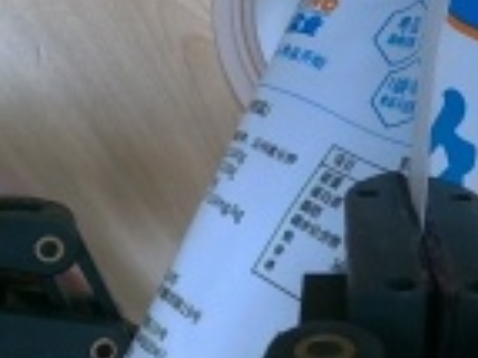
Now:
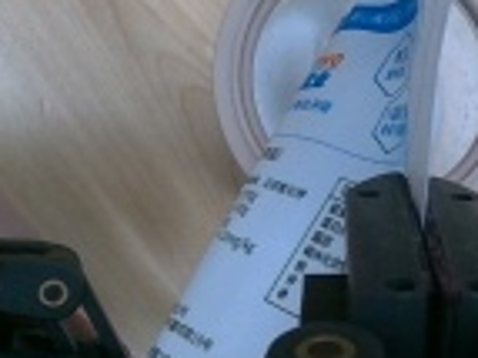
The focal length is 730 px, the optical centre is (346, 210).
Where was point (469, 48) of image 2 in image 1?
out of view
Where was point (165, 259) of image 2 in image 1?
[162, 215]
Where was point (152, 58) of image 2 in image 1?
[153, 6]
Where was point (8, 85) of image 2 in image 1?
[3, 31]
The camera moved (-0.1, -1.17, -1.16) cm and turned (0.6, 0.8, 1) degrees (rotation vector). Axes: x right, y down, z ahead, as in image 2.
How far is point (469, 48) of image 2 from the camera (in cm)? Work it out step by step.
Match in image 1: out of view, so can't triangulate
Depth: about 18.5 cm
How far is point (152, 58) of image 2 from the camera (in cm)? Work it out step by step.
Match in image 1: (153, 6)
Lens distortion: small
Corrected for the turn = (153, 6) rotated by (-0.6, -0.8, -1) degrees = (139, 17)
Disparity in y = 17 - 58 = -41 px
Pixels from centre = 17 - 210 = -193 px
Depth = (focal length * move down - pixels from centre * move ahead) / disparity = (730 * (-1.17) - (-193) * (-1.16)) / (-41) = (-854.1 - 223.88) / (-41) = -1077.98 / (-41) = 26.3 cm
